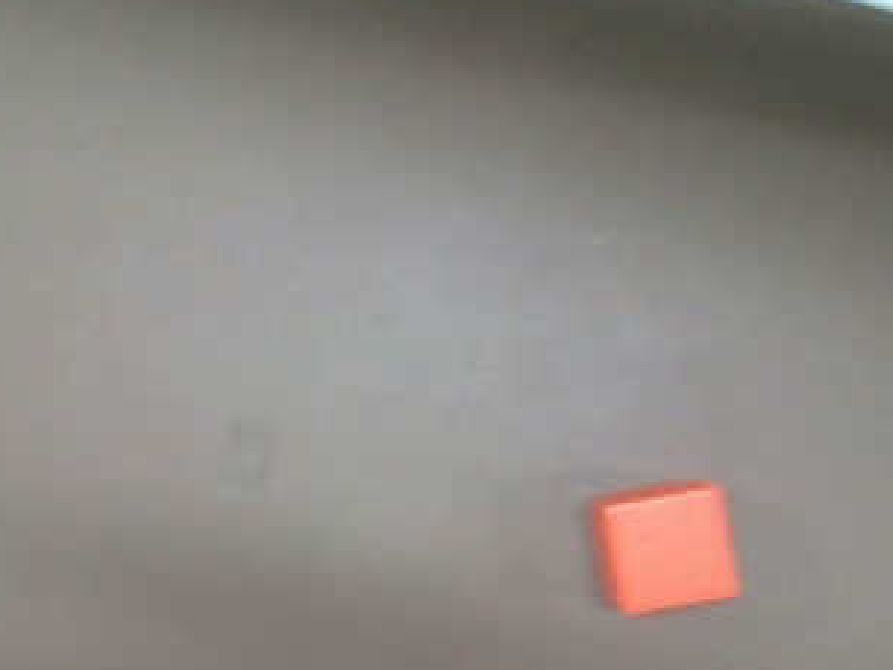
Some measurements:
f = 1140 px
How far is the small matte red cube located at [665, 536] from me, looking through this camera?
Approximately 0.481 m.
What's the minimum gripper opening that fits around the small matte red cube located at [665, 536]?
Around 0.055 m, I'd say.
